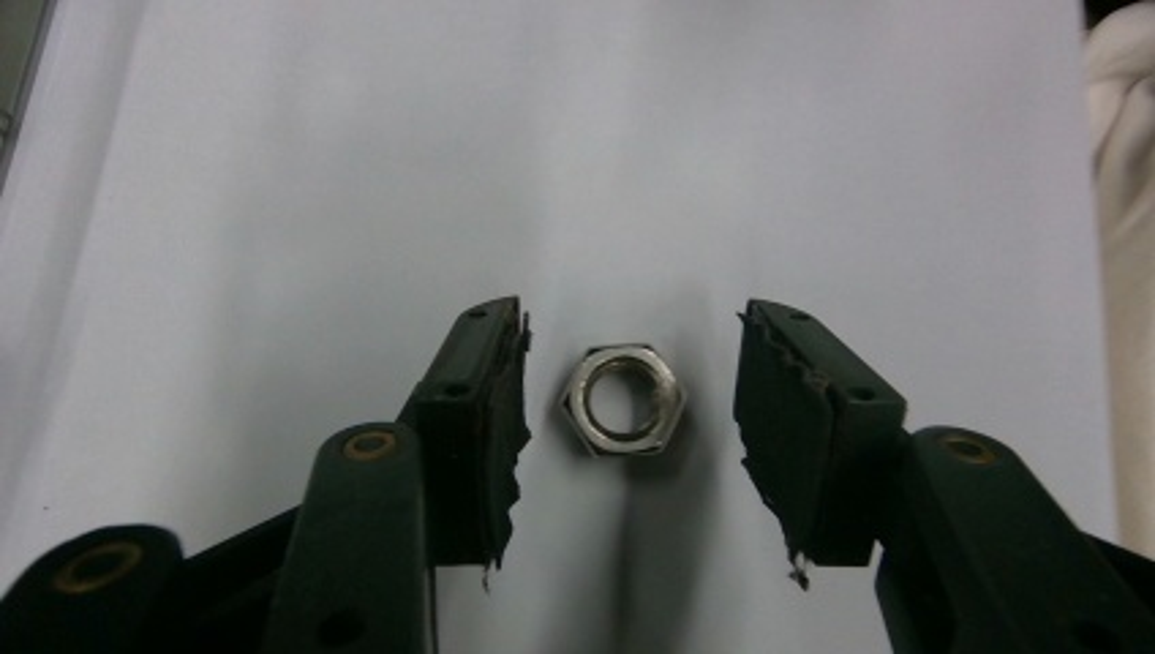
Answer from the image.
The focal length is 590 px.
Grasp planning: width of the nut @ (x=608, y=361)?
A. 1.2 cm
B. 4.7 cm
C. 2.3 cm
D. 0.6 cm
C. 2.3 cm
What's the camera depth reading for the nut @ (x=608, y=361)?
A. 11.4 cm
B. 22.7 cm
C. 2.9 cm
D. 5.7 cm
A. 11.4 cm
